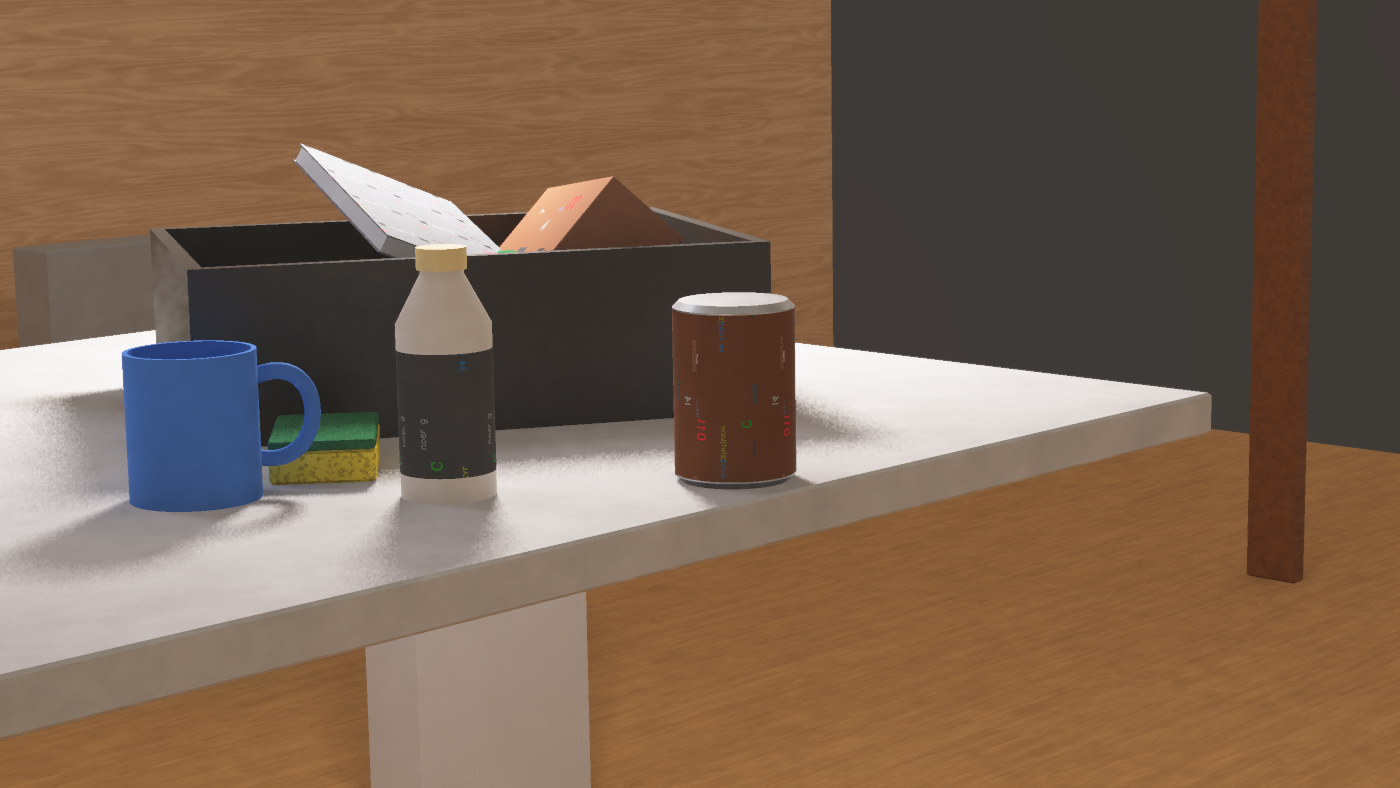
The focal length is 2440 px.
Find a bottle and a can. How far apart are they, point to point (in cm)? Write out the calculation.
Bottle: at (445, 384), depth ≈ 141.2 cm
Can: at (734, 390), depth ≈ 143.8 cm
Difference in the image plane ≈ 16.8 cm
Depth difference = 143.8 − 141.2 = 2.6 cm
Distance = √(difference in the image plane² + depth difference²) = √(16.8² + 2.6²) = 17.0 cm
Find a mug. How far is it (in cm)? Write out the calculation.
Position in the image: (203, 424)
Edge pixels: (126, 429), (319, 419)
Size in pixels = √((319 − 126)² + (429 − 419)²) = 193 px
Actual size ≈ 11.4 cm
Distance from the camera = focal length × actual size / size in pixels = 2440 × 11.4 / 193 = 144.1 cm
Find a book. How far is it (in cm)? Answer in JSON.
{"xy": [391, 208], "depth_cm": 174.1}
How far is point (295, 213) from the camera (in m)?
5.38
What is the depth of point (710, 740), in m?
3.92
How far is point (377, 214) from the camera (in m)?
1.70
